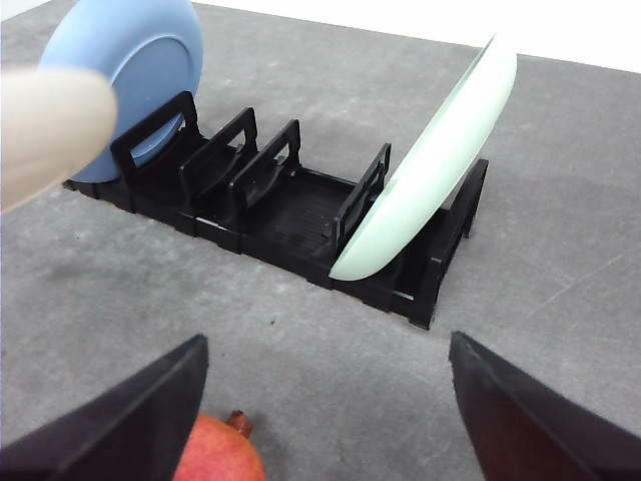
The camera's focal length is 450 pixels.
> Which of the surface at (147,414) and the surface at (616,316) is the camera farther from? Reply in plain English.
The surface at (616,316), by depth.
> For this image, determine the depth of the surface at (9,271). I need it in centimeters. Reply in plain English.
About 39.4 centimeters.
> How far do you reckon the surface at (67,188) is from the surface at (9,271)? I need it in centimeters. Reply in plain English.
Looks like 10.9 centimeters.
> Guess how far the surface at (67,188) is from the lens. I need it in centimeters. Reply in plain English.
46.9 centimeters.
> For this photo, is the surface at (568,321) or the surface at (322,111) closer to the camera? Reply in plain English.
The surface at (568,321) is closer to the camera.
> Where along the depth axis is the surface at (29,122), counting from the camera? I need it in centimeters. Reply in plain English.
About 24.6 centimeters from the camera.
